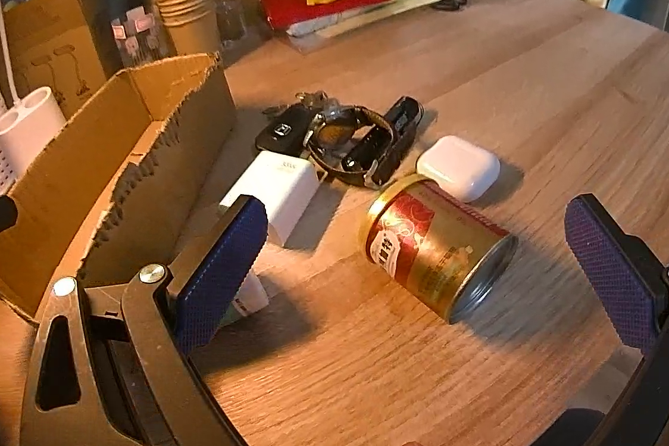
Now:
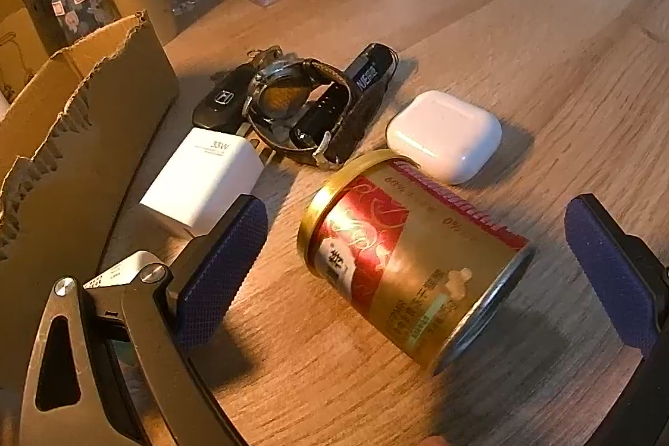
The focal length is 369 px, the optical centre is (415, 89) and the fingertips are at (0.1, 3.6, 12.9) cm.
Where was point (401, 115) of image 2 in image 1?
[427, 152]
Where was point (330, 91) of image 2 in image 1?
[373, 132]
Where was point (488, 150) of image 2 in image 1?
[490, 180]
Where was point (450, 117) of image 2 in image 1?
[463, 155]
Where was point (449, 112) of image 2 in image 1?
[462, 151]
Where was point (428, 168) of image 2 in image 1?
[447, 190]
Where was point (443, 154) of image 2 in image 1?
[457, 180]
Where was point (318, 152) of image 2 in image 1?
[367, 175]
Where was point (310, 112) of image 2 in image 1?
[358, 146]
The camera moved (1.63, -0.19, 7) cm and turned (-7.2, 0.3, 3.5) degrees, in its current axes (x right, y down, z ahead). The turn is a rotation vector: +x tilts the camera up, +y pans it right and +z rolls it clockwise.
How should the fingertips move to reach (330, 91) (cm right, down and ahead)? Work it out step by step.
Same point in image 1: (373, 132)
Lens distortion: small
With the camera's turn undone = (373, 132) rotated by (7.2, -0.3, -3.5) degrees = (373, 88)
Parallax in x = 373 − 330 = 43 px
Pixels from centre = 373 − 415 = -42 px
Depth = (focal length × move right − pixels from centre × move ahead) ÷ parallax = (369 × 1.63 − (-42) × 7) ÷ 43 = (601.47 − (-294)) ÷ 43 = 895.47 ÷ 43 = 20.8 cm
Right of the camera = (x − centre x) × depth ÷ focal length = (330 − 415) × 20.8 ÷ 369 = -4.8 cm
Down from the camera = (y − centre y) × depth ÷ focal length = (91 − 89) × 20.8 ÷ 369 = 0.1 cm
Offset = (right, down, depth) − fingertips = (-4.8, 0.1, 20.8) − (0.1, 3.6, 12.9) = (-4.9, -3.5, 7.9) cm
Between the fingers? no
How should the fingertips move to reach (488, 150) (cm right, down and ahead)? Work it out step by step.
Same point in image 1: (490, 180)
Lens distortion: too large to triangulate
Estimated depth ≈ 16.9 cm
Right of the camera = (x − centre x) × depth ÷ focal length = (488 − 415) × 16.9 ÷ 369 = 3.3 cm
Down from the camera = (y − centre y) × depth ÷ focal length = (150 − 89) × 16.9 ÷ 369 = 2.8 cm
Offset = (right, down, depth) − fingertips = (3.3, 2.8, 16.9) − (0.1, 3.6, 12.9) = (3.2, -0.8, 4.0) cm
Between the fingers? no
